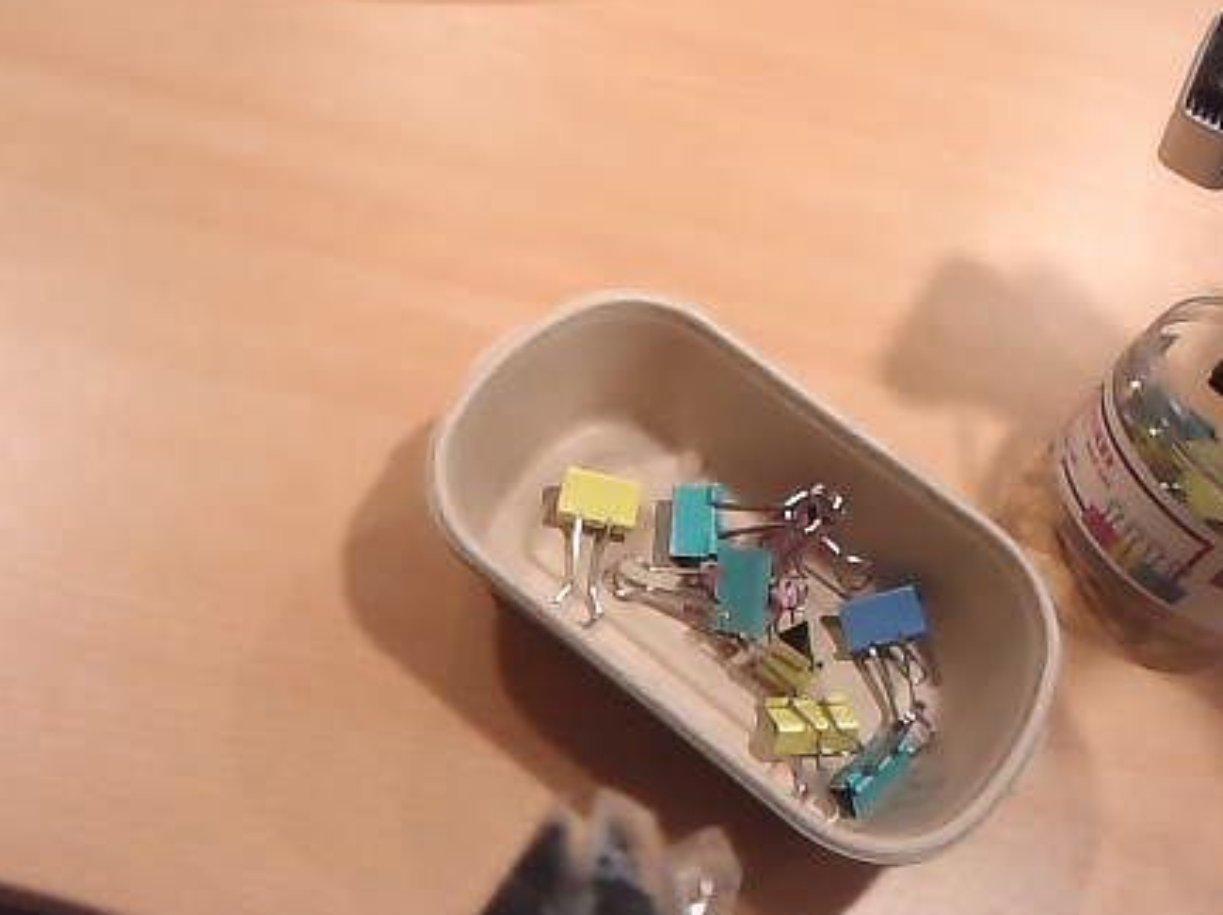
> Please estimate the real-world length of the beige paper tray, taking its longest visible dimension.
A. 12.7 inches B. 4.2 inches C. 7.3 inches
C
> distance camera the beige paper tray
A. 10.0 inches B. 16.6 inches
B
